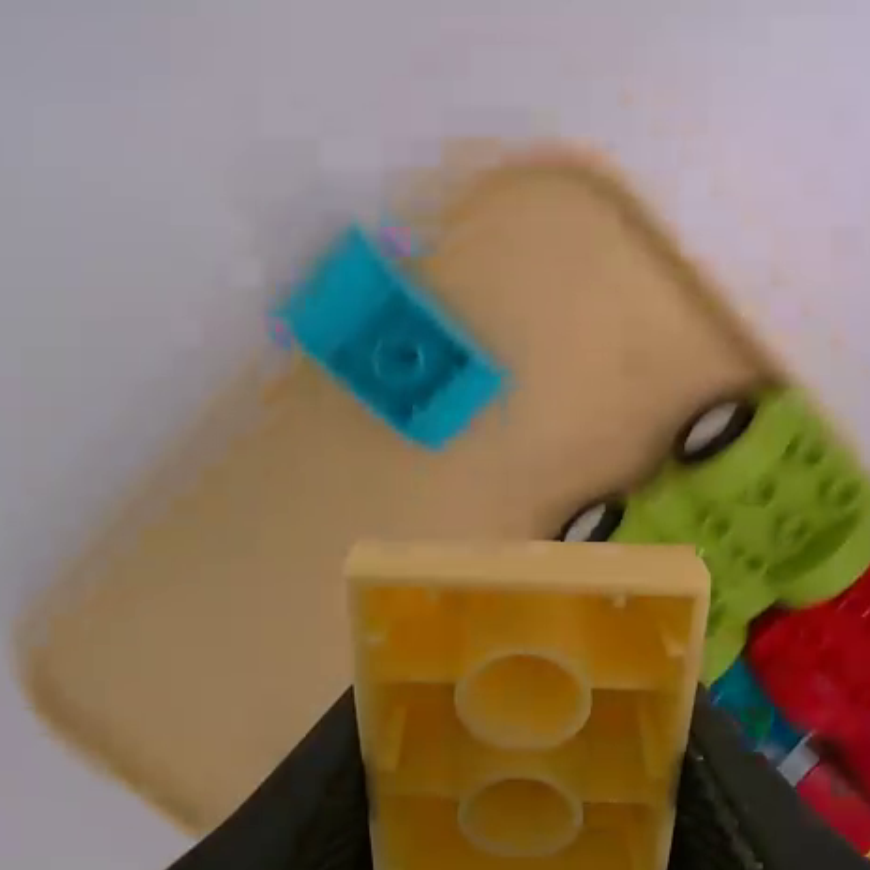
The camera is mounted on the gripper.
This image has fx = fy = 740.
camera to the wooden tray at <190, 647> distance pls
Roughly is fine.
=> The wooden tray at <190, 647> sits about 26 cm away.
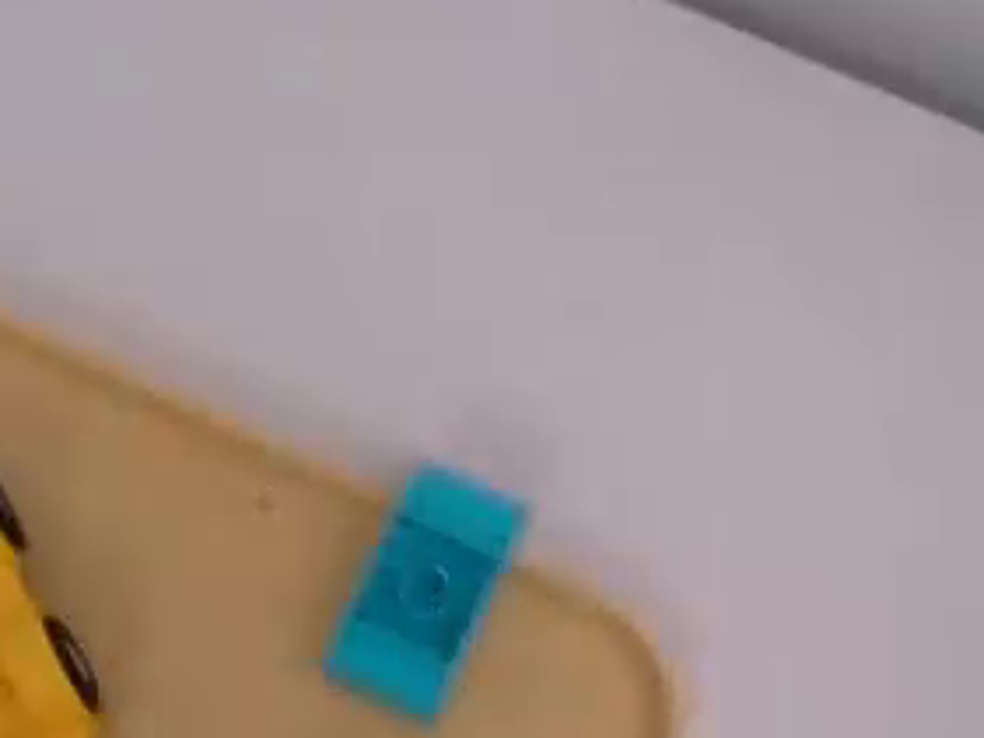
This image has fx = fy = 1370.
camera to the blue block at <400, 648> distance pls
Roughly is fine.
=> The blue block at <400, 648> sits about 34 cm away.
